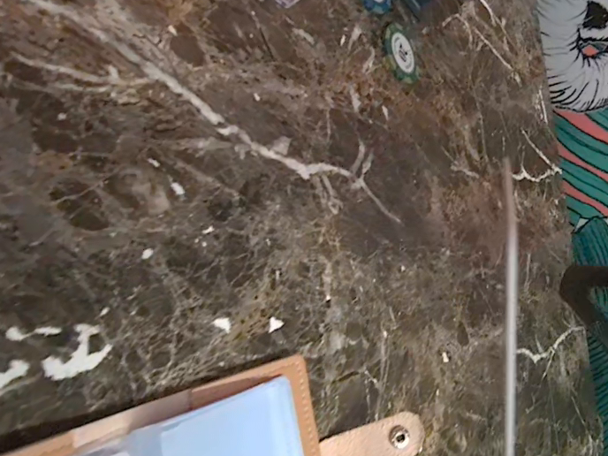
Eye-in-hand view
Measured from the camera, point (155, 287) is 25 centimeters away.
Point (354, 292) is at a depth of 34 centimeters.
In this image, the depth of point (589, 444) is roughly 56 centimeters.
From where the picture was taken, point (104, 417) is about 23 centimeters away.
